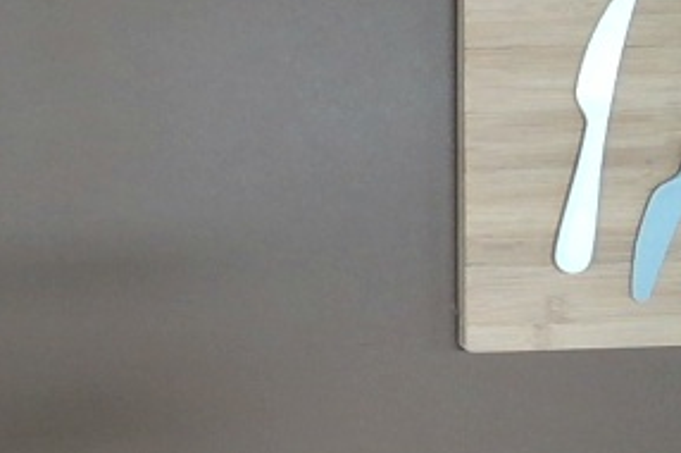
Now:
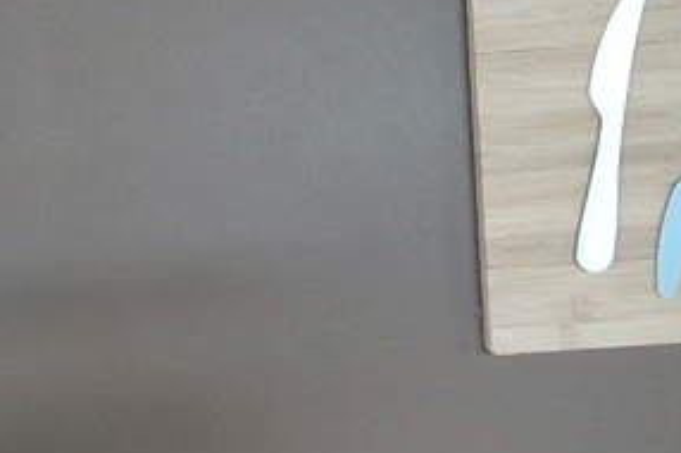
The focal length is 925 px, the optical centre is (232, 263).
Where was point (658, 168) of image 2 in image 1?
[639, 172]
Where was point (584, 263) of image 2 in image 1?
[562, 264]
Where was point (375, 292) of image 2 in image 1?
[352, 284]
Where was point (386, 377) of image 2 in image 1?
[359, 371]
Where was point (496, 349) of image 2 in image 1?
[470, 346]
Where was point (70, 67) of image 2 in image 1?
[48, 39]
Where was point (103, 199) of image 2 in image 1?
[78, 177]
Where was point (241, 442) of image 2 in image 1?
[210, 432]
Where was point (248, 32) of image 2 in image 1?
[235, 12]
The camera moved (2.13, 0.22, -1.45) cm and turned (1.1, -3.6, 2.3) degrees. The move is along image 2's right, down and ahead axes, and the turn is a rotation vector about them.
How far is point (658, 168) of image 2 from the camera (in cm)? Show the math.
Match in image 1: (639, 172)
Lens distortion: small
Without the rotation = (639, 172) rotated by (-1.1, 3.6, -2.3) degrees = (706, 170)
Disparity in x = 706 - 658 = 48 px
Pixels from centre = 706 - 232 = 474 px
Depth = (focal length * move right - pixels from centre * move ahead) / disparity = (925 * 2.13 - 474 * (-1.45)) / 48 = (1970.25 - (-687.3)) / 48 = 2657.55 / 48 = 55.4 cm
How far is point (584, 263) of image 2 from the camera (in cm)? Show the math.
Match in image 1: (562, 264)
Lens distortion: small
Without the rotation = (562, 264) rotated by (-1.1, 3.6, -2.3) degrees = (629, 267)
Disparity in x = 629 - 584 = 45 px
Pixels from centre = 629 - 232 = 397 px
Depth = (focal length * move right - pixels from centre * move ahead) / disparity = (925 * 2.13 - 397 * (-1.45)) / 45 = (1970.25 - (-575.65)) / 45 = 2545.9 / 45 = 56.6 cm
